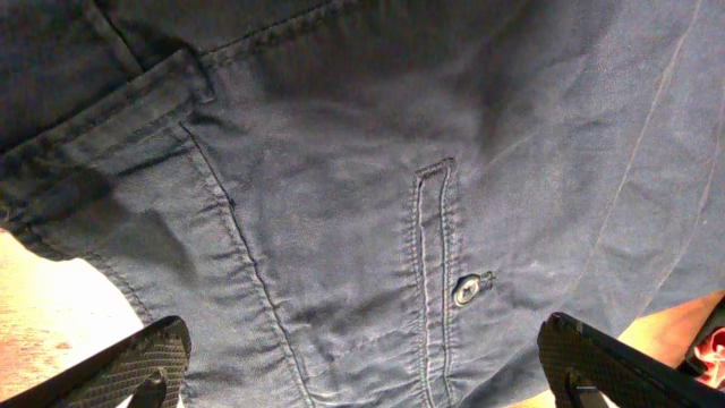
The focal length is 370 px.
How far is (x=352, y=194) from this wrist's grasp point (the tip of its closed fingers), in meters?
0.044

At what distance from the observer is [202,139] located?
0.092 m

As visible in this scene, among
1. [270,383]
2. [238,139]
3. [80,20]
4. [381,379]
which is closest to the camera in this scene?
[80,20]

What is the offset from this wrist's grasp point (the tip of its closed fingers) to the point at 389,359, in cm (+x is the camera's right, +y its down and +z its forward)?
(1.2, 3.5, 6.7)

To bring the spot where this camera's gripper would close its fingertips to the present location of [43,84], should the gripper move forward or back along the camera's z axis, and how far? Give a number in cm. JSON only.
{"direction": "back", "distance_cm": 2.1}

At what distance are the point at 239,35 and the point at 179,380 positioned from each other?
0.086 meters

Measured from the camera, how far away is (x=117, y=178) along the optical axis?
0.290 feet

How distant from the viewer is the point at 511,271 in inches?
6.66

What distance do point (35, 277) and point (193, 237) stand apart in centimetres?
4.0

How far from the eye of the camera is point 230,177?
10.0 cm

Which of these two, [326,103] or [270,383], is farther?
[270,383]

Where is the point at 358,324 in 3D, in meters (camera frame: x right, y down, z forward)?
(-0.003, 0.047, 0.143)

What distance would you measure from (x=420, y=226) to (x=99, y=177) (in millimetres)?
97

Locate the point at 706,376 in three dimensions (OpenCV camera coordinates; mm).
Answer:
(376, 189, 402)

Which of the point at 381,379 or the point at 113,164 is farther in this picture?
the point at 381,379

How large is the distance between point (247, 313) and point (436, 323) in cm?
8.5

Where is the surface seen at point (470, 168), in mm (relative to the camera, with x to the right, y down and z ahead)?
(38, -13, 133)

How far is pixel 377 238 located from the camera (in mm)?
131

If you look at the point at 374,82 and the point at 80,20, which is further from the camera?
the point at 374,82

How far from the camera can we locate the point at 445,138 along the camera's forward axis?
0.402 feet

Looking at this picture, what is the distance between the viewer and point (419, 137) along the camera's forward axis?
11.9cm

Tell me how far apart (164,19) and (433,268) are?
0.118m

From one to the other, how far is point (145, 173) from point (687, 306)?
0.422 meters

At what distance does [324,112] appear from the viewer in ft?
0.336

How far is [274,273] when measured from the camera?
0.118 meters

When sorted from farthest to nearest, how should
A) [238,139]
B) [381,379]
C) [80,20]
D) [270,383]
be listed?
[381,379]
[270,383]
[238,139]
[80,20]

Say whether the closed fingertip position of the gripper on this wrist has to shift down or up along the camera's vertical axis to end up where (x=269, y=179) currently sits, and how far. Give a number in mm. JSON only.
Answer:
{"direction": "up", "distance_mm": 41}
